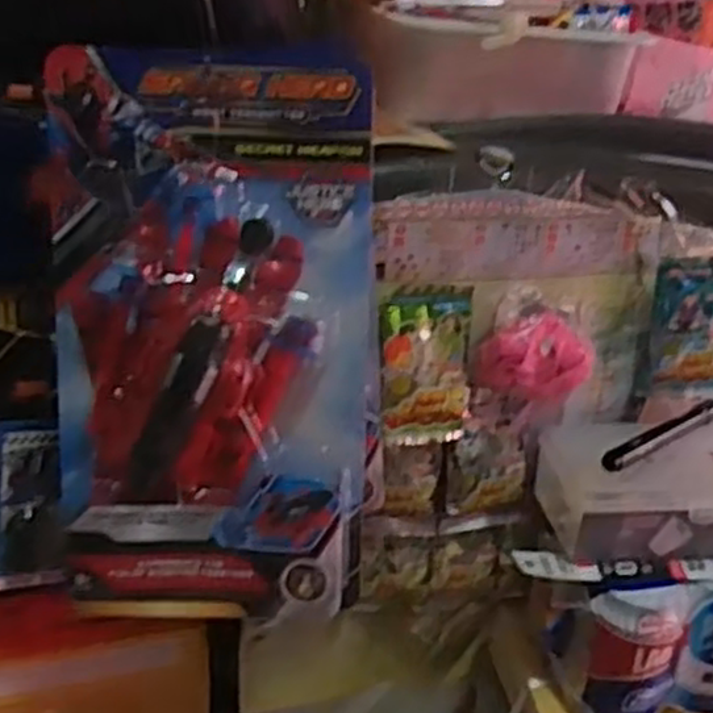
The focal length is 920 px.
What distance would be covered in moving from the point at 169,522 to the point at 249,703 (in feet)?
0.968

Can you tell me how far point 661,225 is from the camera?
0.641m

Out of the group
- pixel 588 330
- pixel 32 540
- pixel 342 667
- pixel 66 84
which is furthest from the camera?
pixel 342 667

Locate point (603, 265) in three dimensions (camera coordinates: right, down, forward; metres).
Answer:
(0.173, -0.064, 0.644)

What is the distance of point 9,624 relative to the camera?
65.9cm

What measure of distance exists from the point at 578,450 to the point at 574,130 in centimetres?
23.3

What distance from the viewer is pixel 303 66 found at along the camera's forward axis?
0.482 m

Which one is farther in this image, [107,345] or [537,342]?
[537,342]

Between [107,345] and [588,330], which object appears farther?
[588,330]

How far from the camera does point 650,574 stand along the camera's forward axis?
2.048ft

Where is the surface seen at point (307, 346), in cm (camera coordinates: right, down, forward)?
(-2.7, -0.6, 49.9)

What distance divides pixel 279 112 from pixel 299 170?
0.032m

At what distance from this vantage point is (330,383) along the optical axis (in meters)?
0.511

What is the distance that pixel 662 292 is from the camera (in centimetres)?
64.7

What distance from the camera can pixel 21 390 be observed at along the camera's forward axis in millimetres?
551

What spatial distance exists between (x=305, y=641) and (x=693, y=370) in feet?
1.171

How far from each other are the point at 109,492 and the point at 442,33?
0.369 m

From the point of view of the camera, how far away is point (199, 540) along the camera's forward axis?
1.634ft

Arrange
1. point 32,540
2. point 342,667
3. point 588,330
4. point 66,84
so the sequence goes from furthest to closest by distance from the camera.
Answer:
point 342,667
point 588,330
point 32,540
point 66,84

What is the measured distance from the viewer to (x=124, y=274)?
0.482 m

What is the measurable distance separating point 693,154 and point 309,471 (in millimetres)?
398

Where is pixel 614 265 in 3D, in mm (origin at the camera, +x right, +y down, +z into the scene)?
(182, -65, 646)

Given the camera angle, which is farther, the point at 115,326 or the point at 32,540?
the point at 32,540
